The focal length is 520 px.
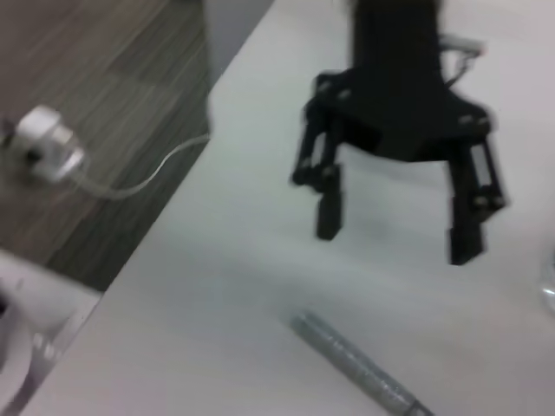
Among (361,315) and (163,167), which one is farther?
(163,167)

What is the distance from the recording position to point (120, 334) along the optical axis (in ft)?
1.021

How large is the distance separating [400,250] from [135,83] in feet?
4.397

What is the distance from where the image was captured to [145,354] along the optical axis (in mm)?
305

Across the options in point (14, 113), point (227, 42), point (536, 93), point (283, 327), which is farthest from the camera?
point (14, 113)

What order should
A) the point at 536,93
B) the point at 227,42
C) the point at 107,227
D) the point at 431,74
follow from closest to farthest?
the point at 431,74 < the point at 536,93 < the point at 227,42 < the point at 107,227

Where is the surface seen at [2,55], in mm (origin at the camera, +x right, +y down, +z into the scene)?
(-841, -461, 1583)

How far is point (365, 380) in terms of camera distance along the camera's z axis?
29.8cm

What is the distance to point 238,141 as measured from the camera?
409 mm

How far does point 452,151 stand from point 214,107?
232 mm

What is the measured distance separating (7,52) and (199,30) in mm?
576

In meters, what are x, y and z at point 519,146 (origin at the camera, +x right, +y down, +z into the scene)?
(0.191, -0.051, 0.429)

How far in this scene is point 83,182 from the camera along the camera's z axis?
1319 millimetres

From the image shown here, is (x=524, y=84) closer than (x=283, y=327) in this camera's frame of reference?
No

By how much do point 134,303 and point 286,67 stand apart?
0.253 meters

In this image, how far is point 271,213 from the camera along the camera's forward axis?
37.0cm

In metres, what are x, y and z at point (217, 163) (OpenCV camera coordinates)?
(-0.050, -0.035, 0.395)

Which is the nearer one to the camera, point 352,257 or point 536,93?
point 352,257

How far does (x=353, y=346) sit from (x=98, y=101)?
1.358 meters

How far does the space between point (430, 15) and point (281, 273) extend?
17.6 cm

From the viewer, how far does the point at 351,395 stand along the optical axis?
300mm

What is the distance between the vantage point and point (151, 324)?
316 mm

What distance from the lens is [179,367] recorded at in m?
0.302
